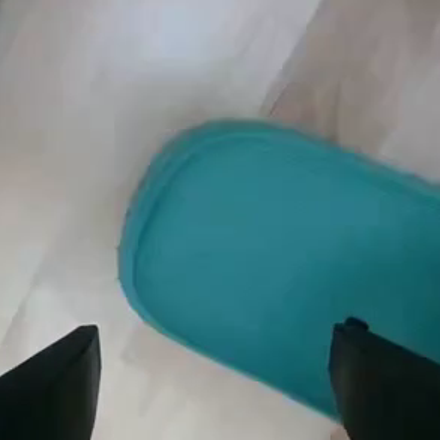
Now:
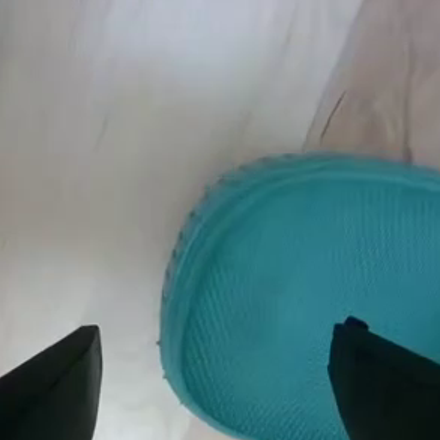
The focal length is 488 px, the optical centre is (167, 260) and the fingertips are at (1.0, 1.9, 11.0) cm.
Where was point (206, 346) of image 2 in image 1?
[154, 258]
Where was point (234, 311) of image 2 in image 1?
[181, 234]
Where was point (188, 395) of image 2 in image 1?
[135, 296]
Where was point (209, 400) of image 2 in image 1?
[150, 302]
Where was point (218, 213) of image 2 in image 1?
[179, 155]
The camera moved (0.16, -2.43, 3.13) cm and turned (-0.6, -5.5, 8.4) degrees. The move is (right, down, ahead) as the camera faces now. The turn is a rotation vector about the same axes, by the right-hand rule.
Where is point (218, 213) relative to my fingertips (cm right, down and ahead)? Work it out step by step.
Match in image 1: (179, 155)
Lens distortion: small
With the camera's turn undone = (179, 155) rotated by (0.6, 5.5, -8.4) degrees = (210, 145)
Disparity in y = 145 - 213 = -68 px
Pixels from centre = 145 - 260 = -115 px
Depth = (focal length * move down - pixels from centre * move ahead) / disparity = (488 * (-2.43) - (-115) * 3.13) / (-68) = (-1185.84 - (-359.95)) / (-68) = -825.89 / (-68) = 12.1 cm
Right of the camera = (x - centre x) * depth / focal length = (218 - 167) * 12.1 / 488 = 1.3 cm
Down from the camera = (y - centre y) * depth / focal length = (213 - 260) * 12.1 / 488 = -1.2 cm
Offset = (right, down, depth) - fingertips = (1.3, -1.2, 12.1) - (1.0, 1.9, 11.0) = (0.3, -3.1, 1.1) cm
Between the fingers? no
